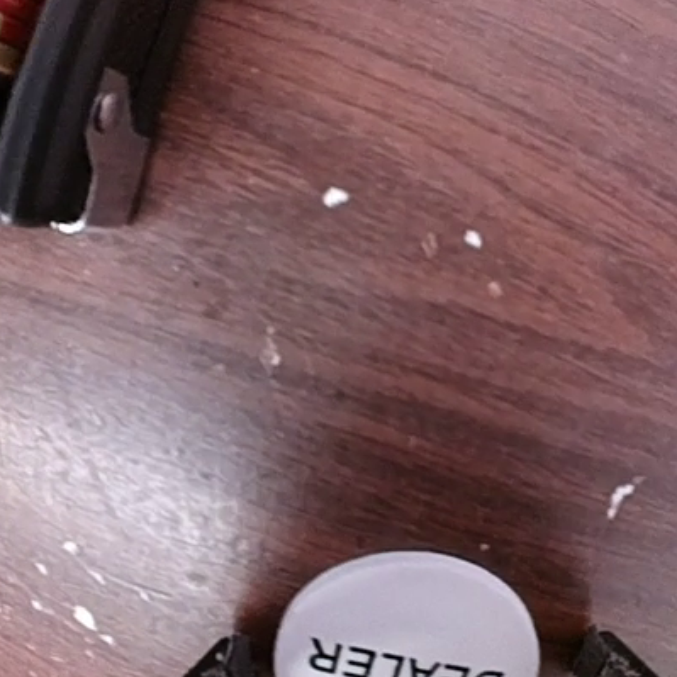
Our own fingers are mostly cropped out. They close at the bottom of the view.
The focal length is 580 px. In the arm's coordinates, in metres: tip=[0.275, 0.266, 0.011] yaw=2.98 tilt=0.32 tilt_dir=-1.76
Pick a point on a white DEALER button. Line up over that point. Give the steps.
White DEALER button: at (406, 650)
Where the gripper would land: (416, 667)
Error right in the picture ≈ -0.002 m
Error up in the picture ≈ 0.008 m
Picture right, in the arm's axes = (cos(yaw), sin(yaw)) = (cos(2.98), sin(2.98)) = (-0.987, 0.161)
Picture up, in the arm's axes = (-sin(yaw), cos(yaw)) = (-0.161, -0.987)
Move = error right × picture right + error up × picture up = -0.002 × (-0.987, 0.161) + 0.008 × (-0.161, -0.987) = (0.001, -0.008) m
Goal = tip + move = (0.275, 0.266) + (0.001, -0.008) = (0.276, 0.258) m
Length of the move = √(0.001² + (-0.008)²) = 0.008 m
Already lined up (within 0.02 m)? 0.008 < 0.02, so yes
